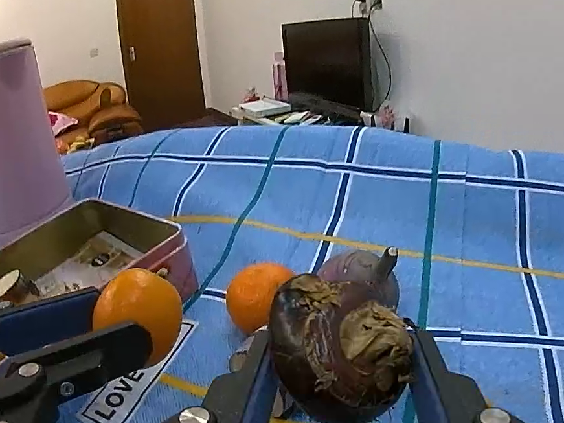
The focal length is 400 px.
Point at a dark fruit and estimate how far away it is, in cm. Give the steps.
Pixel: (341, 349)
Opposite edges: (270, 349), (411, 352)
Apparent size = sqrt((411 - 270)^2 + (352 - 349)^2) = 141 px
Actual size ≈ 3.7 cm
Distance from the camera = focal length * actual size / apparent size = 400 * 3.7 / 141 = 10.5 cm
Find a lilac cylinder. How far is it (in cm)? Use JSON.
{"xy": [13, 168], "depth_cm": 33.3}
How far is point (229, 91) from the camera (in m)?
3.53
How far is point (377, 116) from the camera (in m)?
1.63
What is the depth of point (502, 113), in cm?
130.8
